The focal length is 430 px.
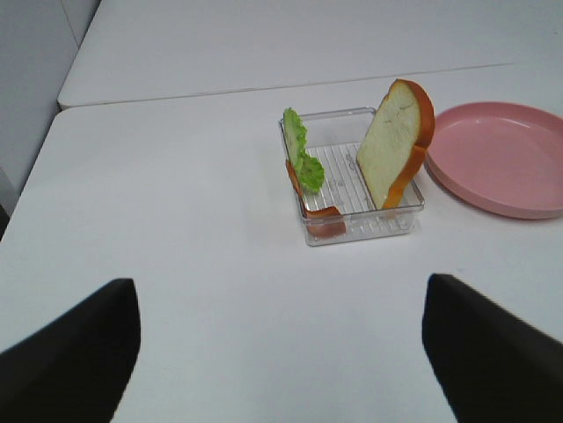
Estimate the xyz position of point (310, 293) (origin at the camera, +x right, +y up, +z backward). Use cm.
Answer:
(3.2, -10.4, -44.4)

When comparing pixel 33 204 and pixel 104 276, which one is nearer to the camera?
pixel 104 276

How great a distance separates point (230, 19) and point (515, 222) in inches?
27.33

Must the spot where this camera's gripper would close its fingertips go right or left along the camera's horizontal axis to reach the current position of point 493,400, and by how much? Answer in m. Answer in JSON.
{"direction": "right", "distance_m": 0.043}

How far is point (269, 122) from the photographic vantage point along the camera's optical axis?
2.160 feet

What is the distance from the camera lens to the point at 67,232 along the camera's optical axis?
51.4cm

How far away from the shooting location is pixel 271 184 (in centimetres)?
56.1

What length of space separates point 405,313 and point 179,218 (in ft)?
0.91

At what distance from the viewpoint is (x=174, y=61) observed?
0.80 meters

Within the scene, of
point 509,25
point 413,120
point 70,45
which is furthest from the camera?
point 509,25

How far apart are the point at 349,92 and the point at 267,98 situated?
13.4 cm

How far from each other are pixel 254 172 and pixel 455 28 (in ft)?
1.83

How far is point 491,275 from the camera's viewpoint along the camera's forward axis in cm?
45.3

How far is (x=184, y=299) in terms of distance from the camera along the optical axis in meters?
0.44

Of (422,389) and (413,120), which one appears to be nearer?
(422,389)

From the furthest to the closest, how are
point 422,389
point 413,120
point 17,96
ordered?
1. point 17,96
2. point 413,120
3. point 422,389

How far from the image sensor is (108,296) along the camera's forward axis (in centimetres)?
10.3

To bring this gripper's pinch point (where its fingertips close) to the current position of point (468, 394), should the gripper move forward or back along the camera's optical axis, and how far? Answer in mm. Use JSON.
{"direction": "back", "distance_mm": 23}

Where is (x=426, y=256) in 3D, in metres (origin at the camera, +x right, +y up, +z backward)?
(0.159, -0.069, -0.473)

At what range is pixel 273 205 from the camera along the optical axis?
534 millimetres

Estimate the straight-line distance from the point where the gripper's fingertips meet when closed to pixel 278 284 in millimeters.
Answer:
339

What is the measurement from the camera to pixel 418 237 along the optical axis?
1.613 ft

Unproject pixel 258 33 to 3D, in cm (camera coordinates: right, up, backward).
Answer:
(-4.4, 32.0, -87.7)

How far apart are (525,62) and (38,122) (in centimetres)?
80.1

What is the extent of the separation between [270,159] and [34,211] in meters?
0.30

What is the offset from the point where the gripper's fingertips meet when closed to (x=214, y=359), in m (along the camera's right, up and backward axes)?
(-0.060, -0.121, -0.277)

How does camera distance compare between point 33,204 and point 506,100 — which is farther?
point 506,100
